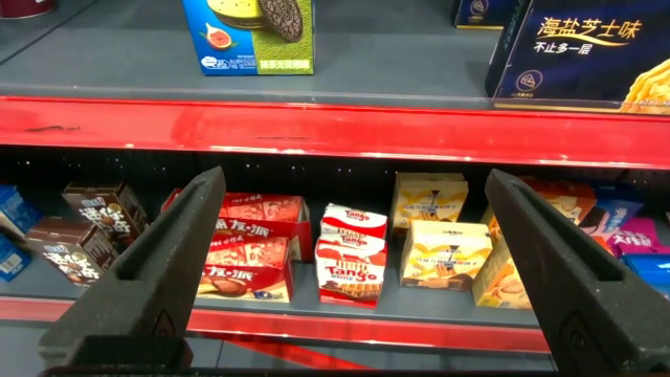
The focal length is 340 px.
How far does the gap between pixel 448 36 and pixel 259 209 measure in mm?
400

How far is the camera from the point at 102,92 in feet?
0.94

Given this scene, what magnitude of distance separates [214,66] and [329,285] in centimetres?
40.4

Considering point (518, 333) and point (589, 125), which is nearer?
point (589, 125)

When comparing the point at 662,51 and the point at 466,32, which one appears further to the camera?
the point at 466,32

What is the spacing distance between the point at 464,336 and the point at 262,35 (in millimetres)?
593

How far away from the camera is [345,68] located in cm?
30.1

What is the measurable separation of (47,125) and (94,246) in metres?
0.36

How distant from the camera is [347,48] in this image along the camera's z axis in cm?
32.7

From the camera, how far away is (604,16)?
0.673 ft

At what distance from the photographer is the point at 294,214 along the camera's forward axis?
23.12 inches

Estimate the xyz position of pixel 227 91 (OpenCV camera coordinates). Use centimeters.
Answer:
(-8.5, -7.8, 28.5)

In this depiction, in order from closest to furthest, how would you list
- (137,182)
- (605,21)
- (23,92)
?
(605,21) → (23,92) → (137,182)

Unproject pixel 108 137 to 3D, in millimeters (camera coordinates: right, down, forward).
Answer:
(-192, -41, 296)

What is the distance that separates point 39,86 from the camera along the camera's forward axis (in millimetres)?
295

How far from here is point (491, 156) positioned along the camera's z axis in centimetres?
28.0

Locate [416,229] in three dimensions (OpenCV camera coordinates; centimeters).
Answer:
(13.6, 7.0, 54.4)

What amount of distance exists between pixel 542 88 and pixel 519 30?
0.05 m

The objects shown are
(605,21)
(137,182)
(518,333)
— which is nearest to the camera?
(605,21)

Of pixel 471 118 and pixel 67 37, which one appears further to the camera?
pixel 67 37

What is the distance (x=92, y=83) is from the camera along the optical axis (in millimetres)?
300

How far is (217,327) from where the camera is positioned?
0.63 meters

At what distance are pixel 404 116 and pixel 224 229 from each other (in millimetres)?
397
